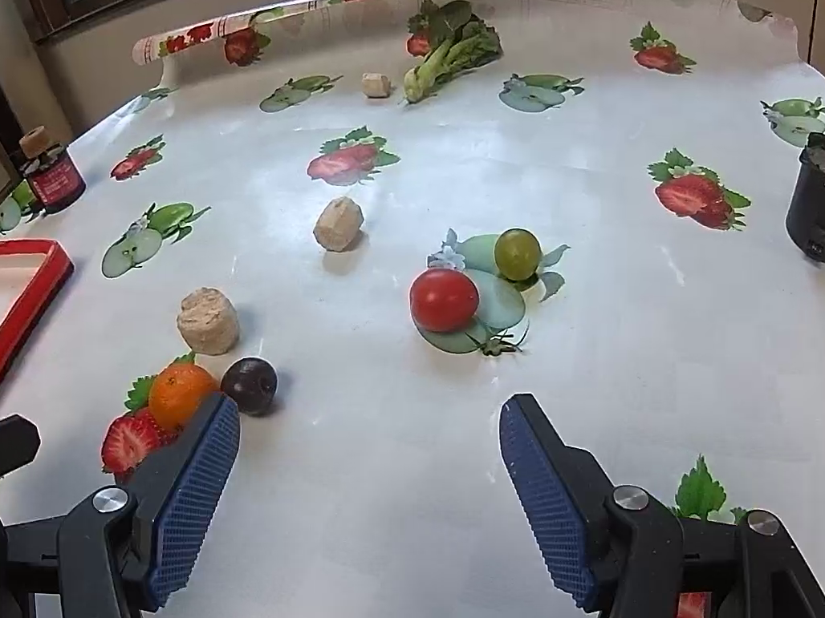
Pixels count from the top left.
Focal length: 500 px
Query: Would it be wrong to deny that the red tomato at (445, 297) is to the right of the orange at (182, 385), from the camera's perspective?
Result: Yes.
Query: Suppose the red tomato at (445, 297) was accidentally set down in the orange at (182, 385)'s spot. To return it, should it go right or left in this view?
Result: Right.
